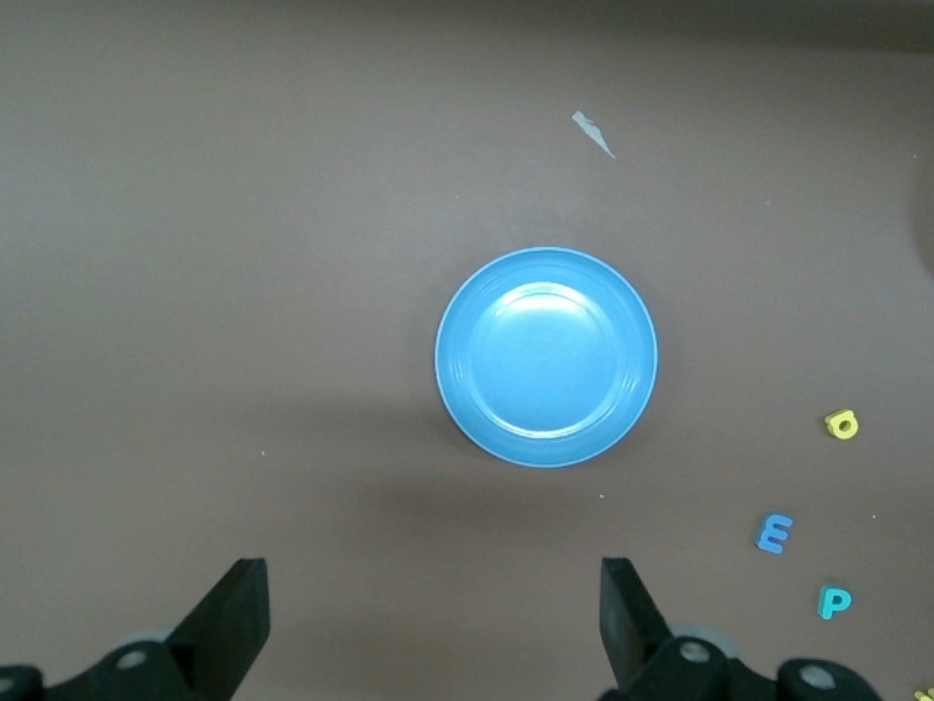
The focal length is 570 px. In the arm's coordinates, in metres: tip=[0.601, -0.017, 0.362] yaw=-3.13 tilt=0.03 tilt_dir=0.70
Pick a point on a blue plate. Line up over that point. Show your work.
Blue plate: at (546, 349)
Going straight down, the gripper lands at: (469, 384)
Error right in the image ~ 0.071 m
Error up in the image ~ 0.029 m
Image right, in the arm's axes = (cos(yaw), sin(yaw)) = (cos(-3.13), sin(-3.13)) = (-1.000, -0.012)
Image up, in the arm's axes = (-sin(yaw), cos(yaw)) = (0.012, -1.000)
Move = error right * image right + error up * image up = 0.071 * (-1.000, -0.012) + 0.029 * (0.012, -1.000) = (-0.071, -0.030) m
Target = tip + move = (0.601, -0.017) + (-0.071, -0.030) = (0.530, -0.047) m
Length of the move = sqrt((-0.071)**2 + (-0.030)**2) = 0.077 m
Already lined up (within 0.02 m)? 0.077 >= 0.02, so no
